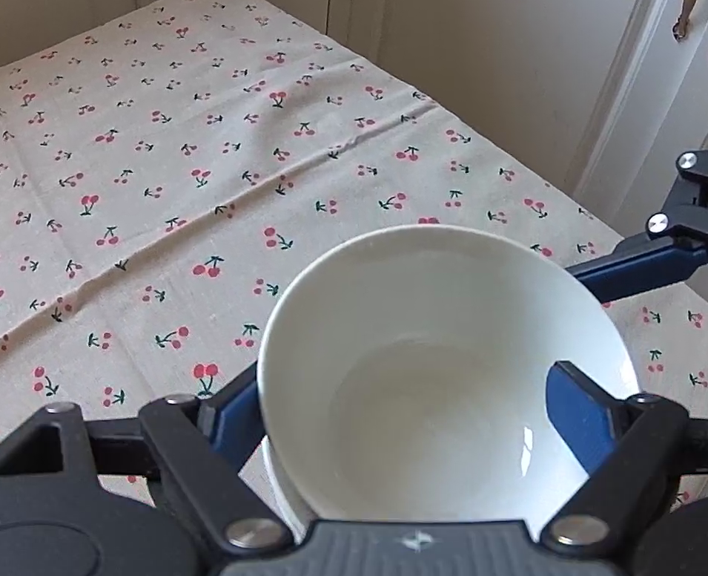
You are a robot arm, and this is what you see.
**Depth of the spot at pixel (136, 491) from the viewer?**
0.222 metres

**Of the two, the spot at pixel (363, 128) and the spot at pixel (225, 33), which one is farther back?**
The spot at pixel (225, 33)

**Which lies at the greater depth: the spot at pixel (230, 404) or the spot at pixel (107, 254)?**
The spot at pixel (107, 254)

